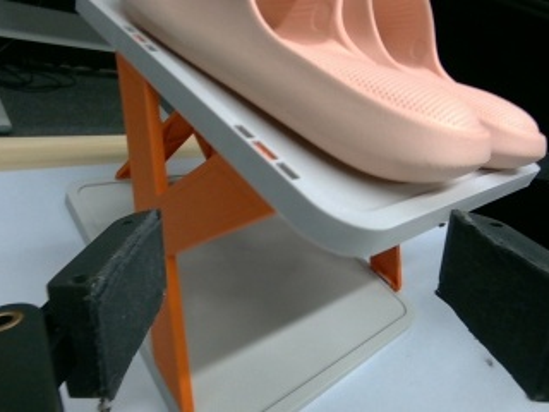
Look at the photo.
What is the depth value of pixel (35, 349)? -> Approx. 54 millimetres
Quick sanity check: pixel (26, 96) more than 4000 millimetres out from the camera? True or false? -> False
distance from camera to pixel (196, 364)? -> Approx. 233 millimetres
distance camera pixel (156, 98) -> Approx. 187 millimetres
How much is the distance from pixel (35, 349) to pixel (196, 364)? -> Approx. 196 millimetres
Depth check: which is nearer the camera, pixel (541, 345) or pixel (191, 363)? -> Pixel (541, 345)
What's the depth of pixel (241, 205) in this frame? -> Approx. 145 millimetres
